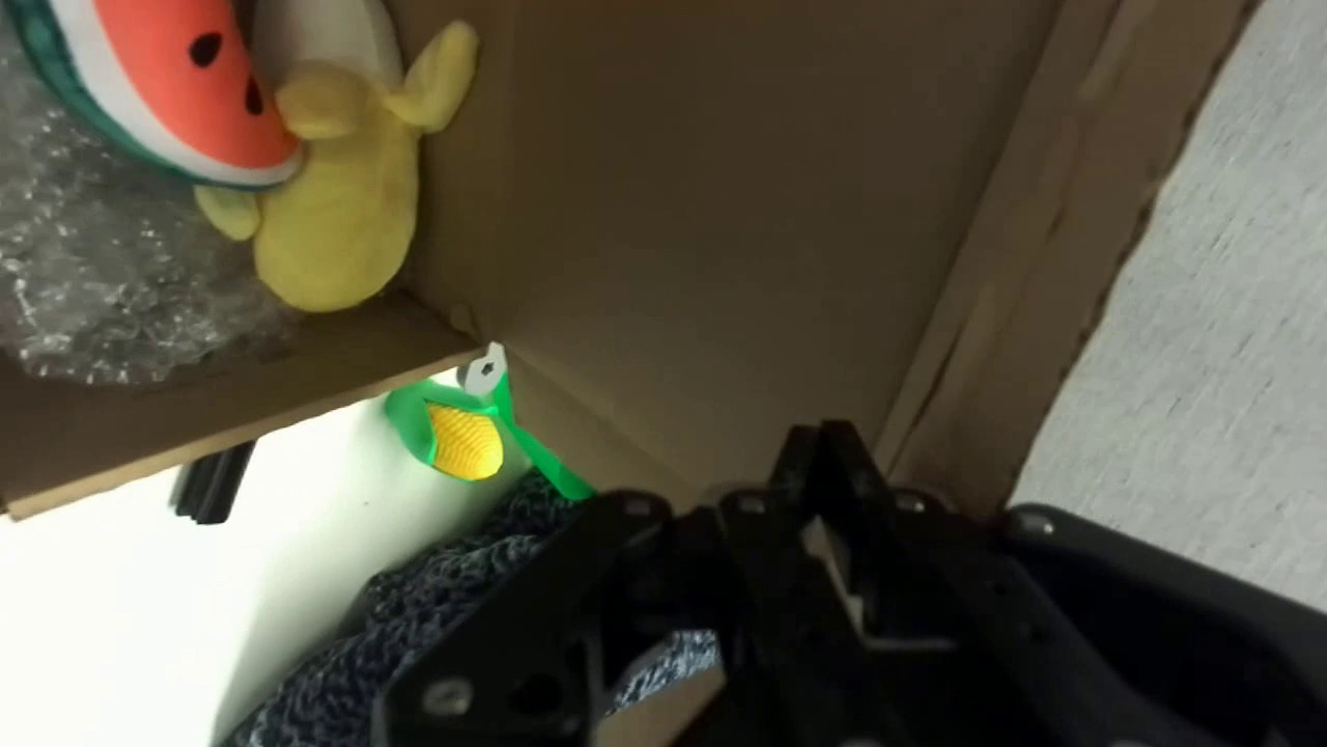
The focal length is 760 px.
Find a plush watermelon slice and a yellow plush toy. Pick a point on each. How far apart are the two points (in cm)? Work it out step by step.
Plush watermelon slice: at (187, 92), depth ≈ 20.0 cm
Yellow plush toy: at (343, 223), depth ≈ 25.1 cm
Gap across the image ≈ 3.1 cm
Depth gap = 25.1 - 20.0 = 5.1 cm
Straight-line distance = √(gap across the image² + depth gap²) = √(3.1² + 5.1²) = 6.0 cm
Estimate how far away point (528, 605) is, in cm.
10.1
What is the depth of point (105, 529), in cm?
33.9
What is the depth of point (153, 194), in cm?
23.3
